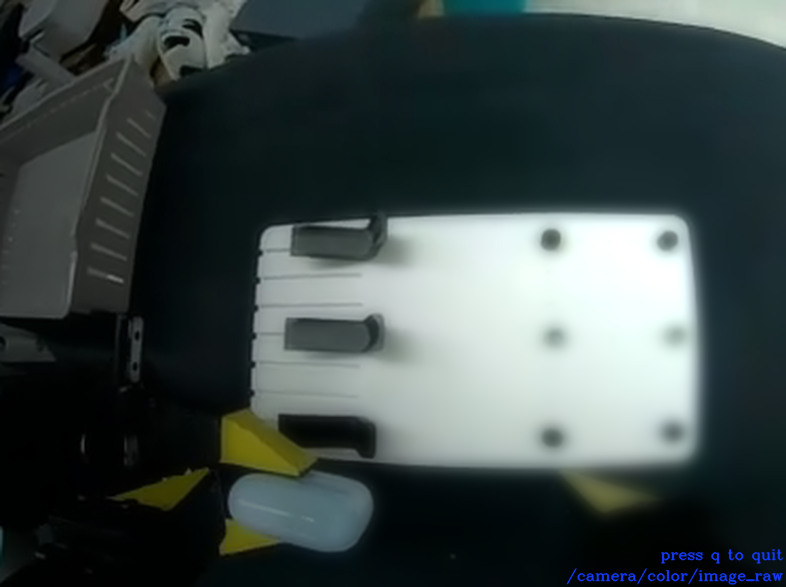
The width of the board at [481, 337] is 15.8 centimeters.
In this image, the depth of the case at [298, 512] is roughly 14.6 centimeters.
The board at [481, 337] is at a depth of 26.7 centimeters.
